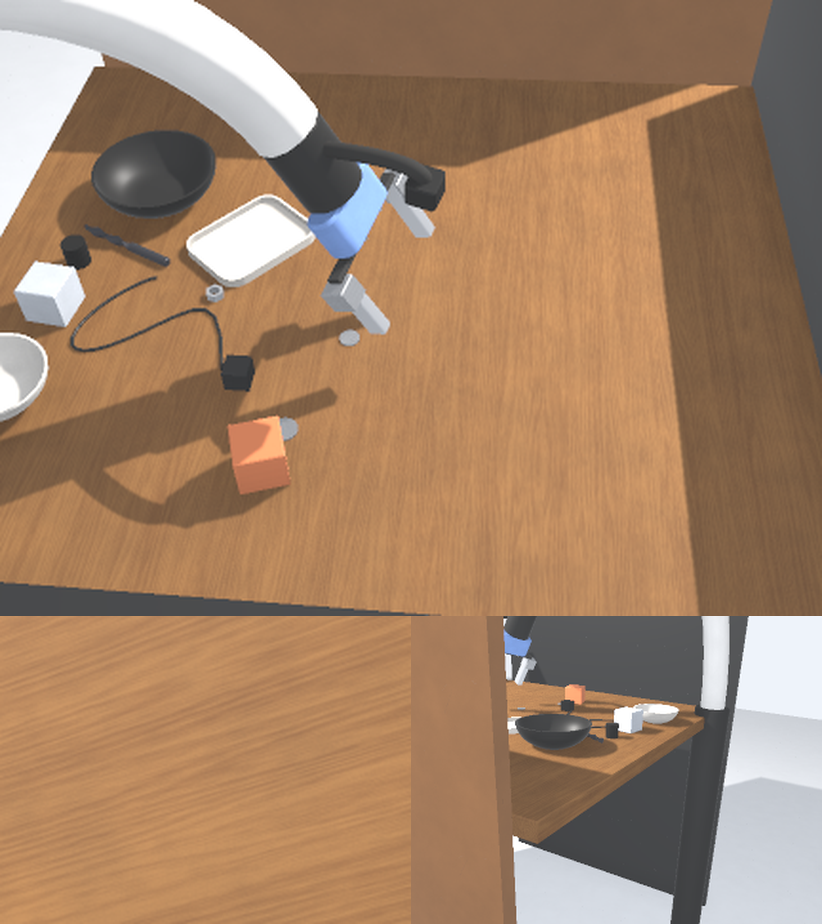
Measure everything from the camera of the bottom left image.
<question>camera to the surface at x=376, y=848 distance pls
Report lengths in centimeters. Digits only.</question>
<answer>20.2</answer>
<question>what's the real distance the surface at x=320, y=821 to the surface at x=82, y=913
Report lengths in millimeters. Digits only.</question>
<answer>87</answer>
